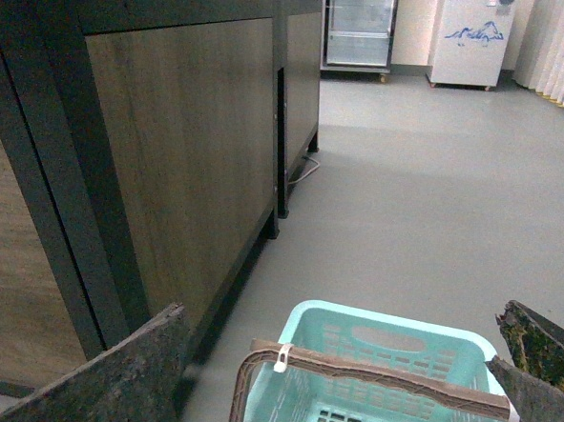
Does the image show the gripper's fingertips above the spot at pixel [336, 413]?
yes
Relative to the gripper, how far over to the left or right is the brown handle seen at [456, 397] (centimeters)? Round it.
right by 12
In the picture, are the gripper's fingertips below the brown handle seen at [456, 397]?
no
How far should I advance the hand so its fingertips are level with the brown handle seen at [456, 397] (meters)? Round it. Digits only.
0.13
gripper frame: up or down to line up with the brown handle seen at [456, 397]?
down
